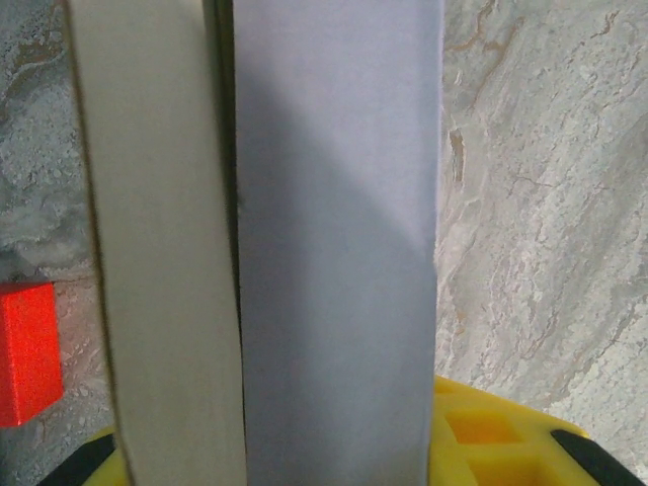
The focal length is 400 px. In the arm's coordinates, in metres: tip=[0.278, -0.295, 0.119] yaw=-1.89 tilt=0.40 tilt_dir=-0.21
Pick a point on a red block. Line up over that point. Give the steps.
Red block: pixel (30, 363)
Where the gripper would land: (334, 393)
Error right in the picture ≈ -0.144 m
Error up in the picture ≈ -0.023 m, ignoring height (the point only appears above the landing spot because of the viewpoint)
Picture right, in the arm's axes = (cos(yaw), sin(yaw)) = (cos(-1.89), sin(-1.89)) = (-0.314, -0.949)
Picture up, in the arm's axes = (-sin(yaw), cos(yaw)) = (0.949, -0.314)
Move = error right · picture right + error up · picture up = -0.144 · (-0.314, -0.949) + (-0.023) · (0.949, -0.314) = (0.023, 0.144) m
Target = tip + move = (0.278, -0.295) + (0.023, 0.144) = (0.301, -0.151) m
Length of the move = √(0.023² + 0.144²) = 0.146 m
Lined up before moving (within 0.02 m)? 0.146 ≥ 0.02, so no
